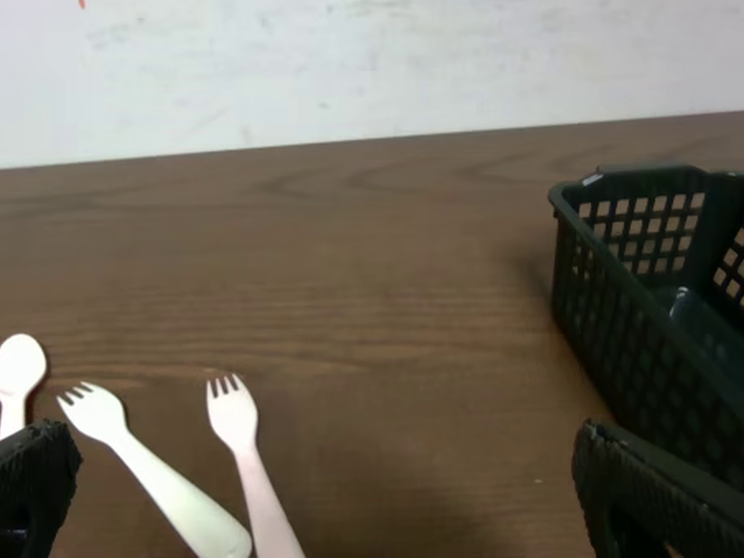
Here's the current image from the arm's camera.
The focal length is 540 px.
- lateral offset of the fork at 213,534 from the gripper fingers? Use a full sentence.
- With respect to the gripper tips, the lateral displacement of the fork at 213,534 is 4.8 cm left.
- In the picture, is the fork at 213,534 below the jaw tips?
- Yes.
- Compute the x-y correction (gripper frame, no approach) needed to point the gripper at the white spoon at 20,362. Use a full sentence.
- The sideways and vertical offset from the gripper's axis to the white spoon at 20,362 is 19.1 cm left and 13.5 cm down.
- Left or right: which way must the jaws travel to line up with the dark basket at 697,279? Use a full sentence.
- To bring the tool in line with the dark basket at 697,279, nudge it right.
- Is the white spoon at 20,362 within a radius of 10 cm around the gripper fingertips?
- no
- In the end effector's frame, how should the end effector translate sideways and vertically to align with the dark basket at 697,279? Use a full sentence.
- The alignment correction needed for the dark basket at 697,279 in gripper coordinates is 24.8 cm right and 9.0 cm down.
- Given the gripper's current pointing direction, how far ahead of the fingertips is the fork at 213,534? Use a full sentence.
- Along where the gripper points, the separation between its tips and the fork at 213,534 is 9.3 cm.
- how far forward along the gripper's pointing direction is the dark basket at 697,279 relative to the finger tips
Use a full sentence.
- In the gripper's forward direction, the gap from the tips to the dark basket at 697,279 measures 23.7 cm.
